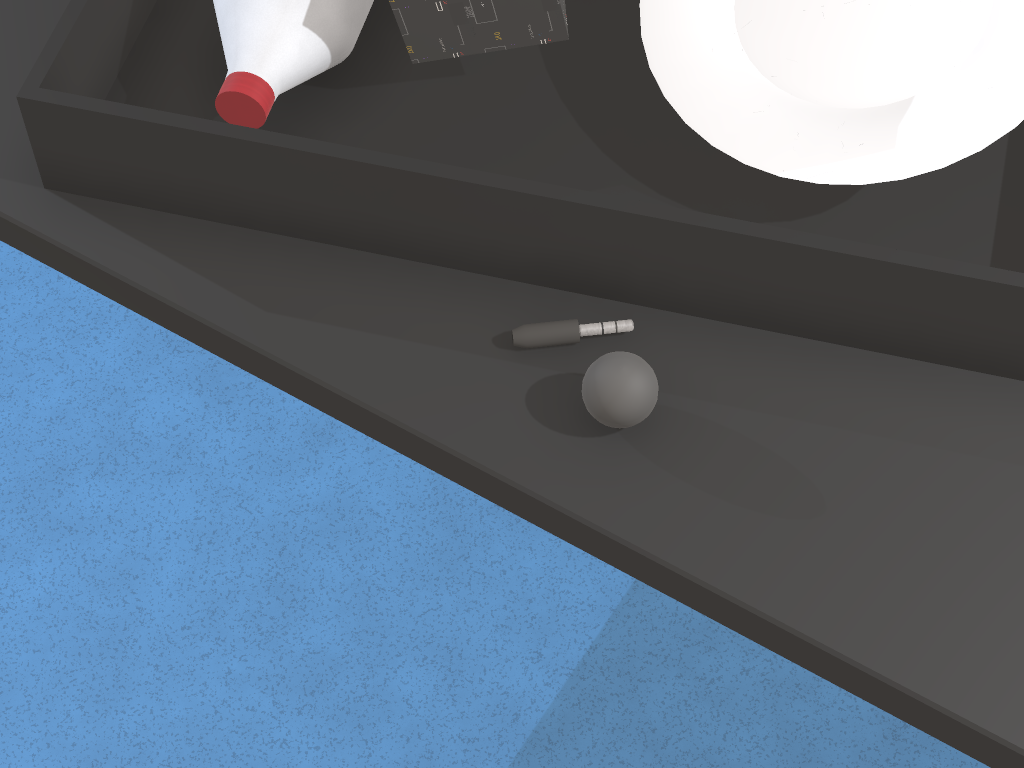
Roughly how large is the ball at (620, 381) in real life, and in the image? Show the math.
Real size ~ 3.9 cm
Opposite edges: (620, 351), (620, 427)
Apparent size = 427 - 351 = 76 px
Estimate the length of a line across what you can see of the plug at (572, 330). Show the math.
Real size ~ 6.6 cm
Opposite edges: (512, 337), (633, 325)
Apparent size = sqrt((633 - 512)**2 + (337 - 325)**2) = 122 px
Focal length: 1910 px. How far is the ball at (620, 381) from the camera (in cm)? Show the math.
Depth = focal length * real size / apparent size = 1910 * 3.9 / 76 = 98.0 cm
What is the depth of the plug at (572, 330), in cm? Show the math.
Depth = focal length * real size / apparent size = 1910 * 6.6 / 122 = 103.3 cm
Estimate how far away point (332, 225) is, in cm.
106.2
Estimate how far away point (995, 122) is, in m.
1.020
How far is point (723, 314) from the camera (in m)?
1.037
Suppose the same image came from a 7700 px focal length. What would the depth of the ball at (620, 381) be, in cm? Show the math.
Depth = focal length * real size / apparent size = 7700 * 3.9 / 76 = 395.1 cm
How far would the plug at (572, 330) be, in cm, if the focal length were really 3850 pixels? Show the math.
Depth = focal length * real size / apparent size = 3850 * 6.6 / 122 = 208.3 cm
